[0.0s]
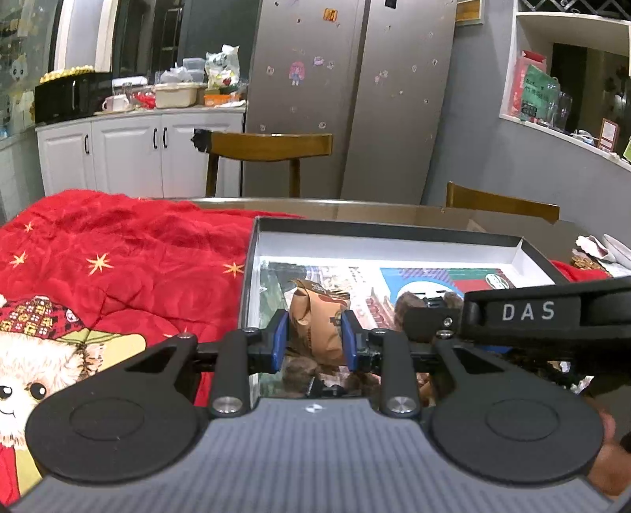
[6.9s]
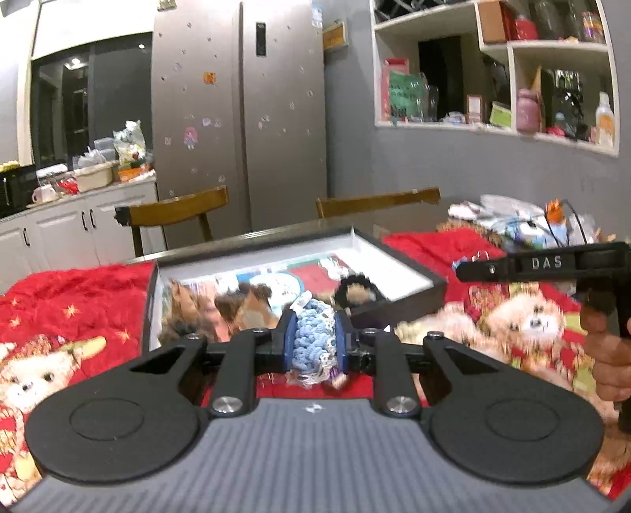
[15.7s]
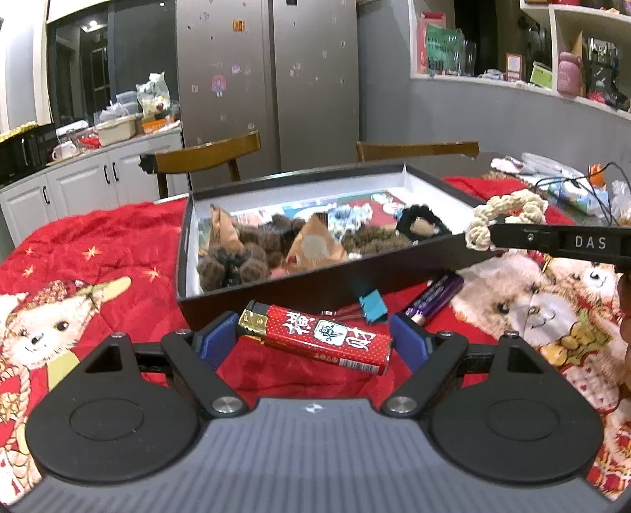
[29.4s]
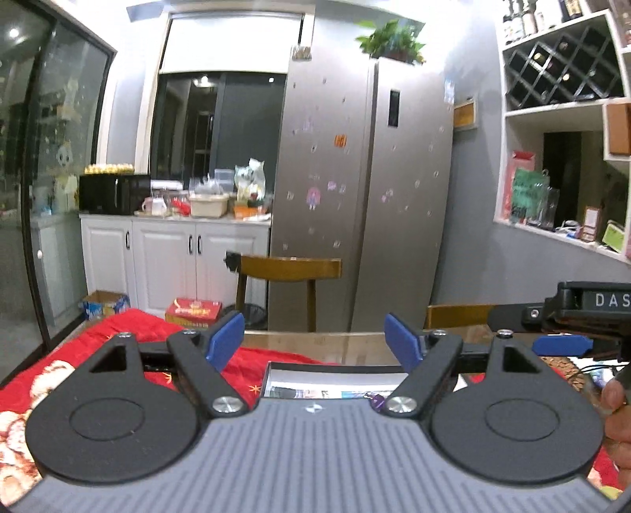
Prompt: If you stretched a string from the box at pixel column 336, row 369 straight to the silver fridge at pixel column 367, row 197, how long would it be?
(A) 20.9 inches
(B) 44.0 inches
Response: B

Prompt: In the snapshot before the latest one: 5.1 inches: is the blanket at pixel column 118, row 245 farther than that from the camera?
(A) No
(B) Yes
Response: B

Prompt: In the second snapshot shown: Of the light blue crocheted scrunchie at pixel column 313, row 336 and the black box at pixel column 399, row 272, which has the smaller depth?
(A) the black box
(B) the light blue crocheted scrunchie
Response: B

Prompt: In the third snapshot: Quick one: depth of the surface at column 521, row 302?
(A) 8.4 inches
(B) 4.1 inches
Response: A

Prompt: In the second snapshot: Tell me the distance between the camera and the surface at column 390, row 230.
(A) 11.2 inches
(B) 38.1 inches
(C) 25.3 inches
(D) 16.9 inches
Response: C

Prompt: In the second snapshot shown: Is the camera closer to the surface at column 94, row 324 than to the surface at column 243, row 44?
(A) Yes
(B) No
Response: A

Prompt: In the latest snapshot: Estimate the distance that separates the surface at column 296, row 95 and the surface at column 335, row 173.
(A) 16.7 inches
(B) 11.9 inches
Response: A

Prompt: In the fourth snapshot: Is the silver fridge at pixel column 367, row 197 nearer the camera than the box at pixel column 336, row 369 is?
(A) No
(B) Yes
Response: A

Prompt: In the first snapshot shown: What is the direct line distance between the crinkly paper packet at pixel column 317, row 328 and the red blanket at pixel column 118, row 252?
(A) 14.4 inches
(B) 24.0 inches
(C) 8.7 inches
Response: C

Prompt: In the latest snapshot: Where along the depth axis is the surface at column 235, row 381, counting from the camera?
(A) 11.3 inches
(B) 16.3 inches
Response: B

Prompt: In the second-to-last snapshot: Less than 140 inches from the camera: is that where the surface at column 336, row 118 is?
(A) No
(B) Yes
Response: B

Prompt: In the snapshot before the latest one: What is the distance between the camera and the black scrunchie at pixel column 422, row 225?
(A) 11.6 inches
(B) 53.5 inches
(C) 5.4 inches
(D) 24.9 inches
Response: A

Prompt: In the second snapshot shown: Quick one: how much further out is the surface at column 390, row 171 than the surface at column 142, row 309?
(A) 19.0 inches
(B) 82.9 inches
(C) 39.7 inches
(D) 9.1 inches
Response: C

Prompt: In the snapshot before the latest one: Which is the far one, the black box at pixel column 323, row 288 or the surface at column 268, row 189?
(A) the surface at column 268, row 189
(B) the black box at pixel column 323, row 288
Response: A

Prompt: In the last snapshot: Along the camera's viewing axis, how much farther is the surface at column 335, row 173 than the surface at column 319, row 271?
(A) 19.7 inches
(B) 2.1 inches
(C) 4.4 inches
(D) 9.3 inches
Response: D

